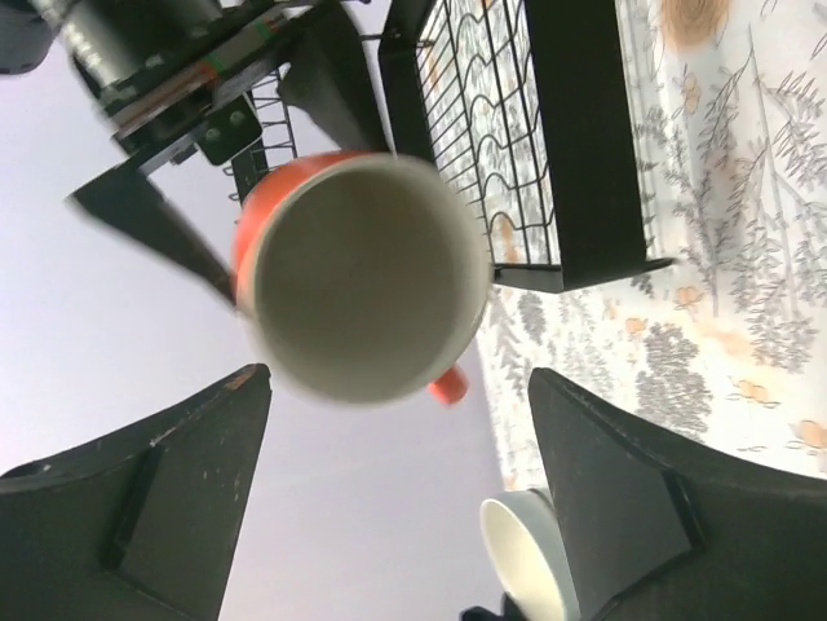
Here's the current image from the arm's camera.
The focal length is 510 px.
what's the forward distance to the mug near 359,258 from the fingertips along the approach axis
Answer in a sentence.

Only counting the approach direction, the mug near 359,258 is forward of the fingertip plane by 6.4 cm.

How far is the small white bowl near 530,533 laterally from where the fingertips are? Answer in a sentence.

The lateral offset of the small white bowl near 530,533 from the gripper fingertips is 10.1 cm right.

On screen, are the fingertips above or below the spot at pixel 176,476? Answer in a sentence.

The fingertips appear above the spot at pixel 176,476 in the image.

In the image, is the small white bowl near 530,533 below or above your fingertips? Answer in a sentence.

In the image, the small white bowl near 530,533 is below the fingertips.

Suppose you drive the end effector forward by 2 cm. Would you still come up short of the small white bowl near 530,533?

Yes.

